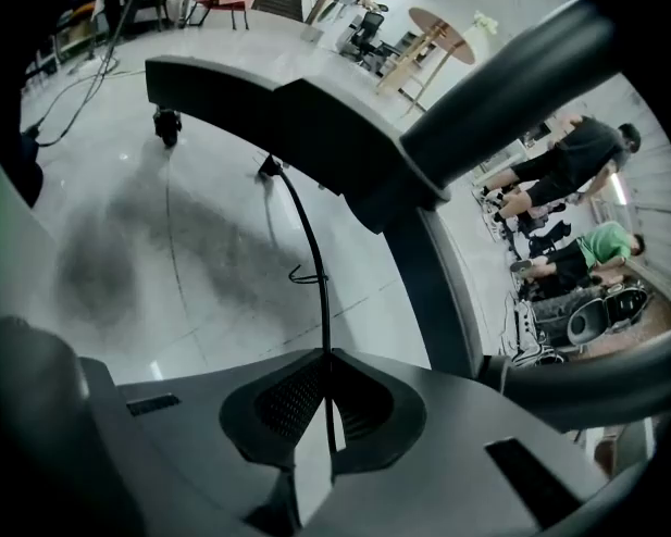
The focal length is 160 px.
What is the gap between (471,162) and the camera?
79 mm

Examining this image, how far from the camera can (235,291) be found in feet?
0.462

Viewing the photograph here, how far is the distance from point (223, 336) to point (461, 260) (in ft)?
1.915

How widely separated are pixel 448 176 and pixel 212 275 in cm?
21.2

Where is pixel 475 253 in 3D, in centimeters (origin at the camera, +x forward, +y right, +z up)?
(55.8, 57.7, 6.0)

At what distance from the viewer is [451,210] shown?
1.800ft

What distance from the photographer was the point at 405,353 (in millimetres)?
212

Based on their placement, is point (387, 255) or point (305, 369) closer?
point (305, 369)

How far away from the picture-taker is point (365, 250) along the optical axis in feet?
0.786

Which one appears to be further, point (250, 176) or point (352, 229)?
point (352, 229)

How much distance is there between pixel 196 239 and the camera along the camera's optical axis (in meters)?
0.134

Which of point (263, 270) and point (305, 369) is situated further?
point (263, 270)

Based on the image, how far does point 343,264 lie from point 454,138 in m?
0.170

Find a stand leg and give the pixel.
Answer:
[303,114]

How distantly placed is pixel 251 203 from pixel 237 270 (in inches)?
3.23

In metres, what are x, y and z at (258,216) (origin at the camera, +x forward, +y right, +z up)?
(0.173, -0.089, 0.060)

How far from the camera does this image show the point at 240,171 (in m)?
0.176

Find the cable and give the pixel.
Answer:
(317, 260)

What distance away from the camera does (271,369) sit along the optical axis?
0.073 meters
